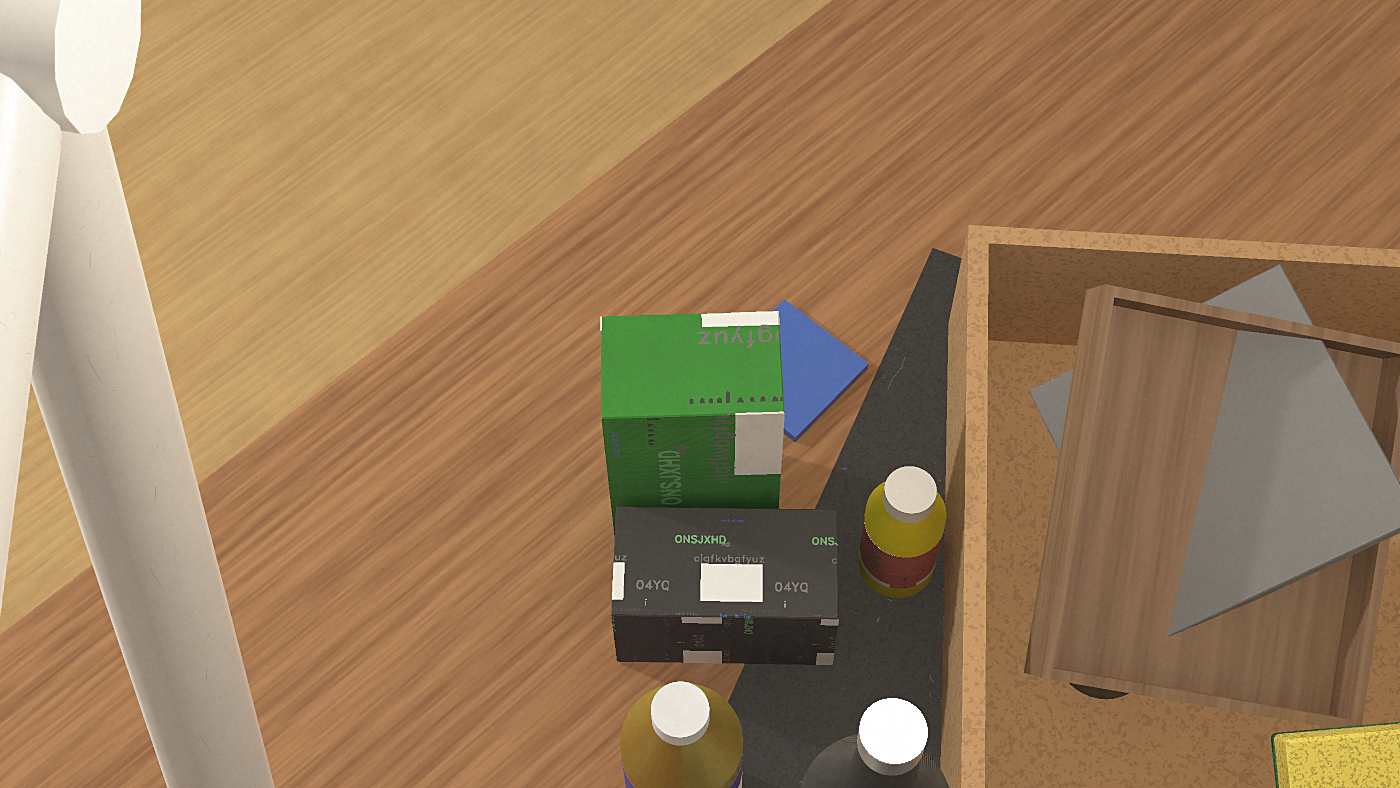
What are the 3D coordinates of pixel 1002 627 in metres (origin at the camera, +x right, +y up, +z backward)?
(0.184, -0.142, -1.225)

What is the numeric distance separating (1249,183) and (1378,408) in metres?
0.284

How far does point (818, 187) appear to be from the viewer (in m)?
1.382

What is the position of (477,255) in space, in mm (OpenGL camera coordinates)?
(-255, 159, -2308)

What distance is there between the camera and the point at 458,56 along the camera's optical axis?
8.014 ft

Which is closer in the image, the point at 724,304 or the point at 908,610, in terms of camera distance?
the point at 908,610

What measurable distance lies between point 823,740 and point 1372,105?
610 millimetres

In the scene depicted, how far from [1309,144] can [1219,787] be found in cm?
47.4

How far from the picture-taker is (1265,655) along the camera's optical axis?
113.0 centimetres

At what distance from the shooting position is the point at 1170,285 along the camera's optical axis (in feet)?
4.082

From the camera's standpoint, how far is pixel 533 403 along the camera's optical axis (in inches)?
51.36

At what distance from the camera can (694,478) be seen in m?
1.169

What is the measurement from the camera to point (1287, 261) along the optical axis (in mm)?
1211

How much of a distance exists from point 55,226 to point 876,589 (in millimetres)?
680

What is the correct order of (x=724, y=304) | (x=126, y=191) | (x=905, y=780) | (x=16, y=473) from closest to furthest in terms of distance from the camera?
1. (x=16, y=473)
2. (x=905, y=780)
3. (x=724, y=304)
4. (x=126, y=191)

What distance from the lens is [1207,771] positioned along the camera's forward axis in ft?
3.876

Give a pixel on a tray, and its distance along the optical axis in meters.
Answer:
(1148, 517), 1.124 meters

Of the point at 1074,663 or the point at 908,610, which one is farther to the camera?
the point at 908,610
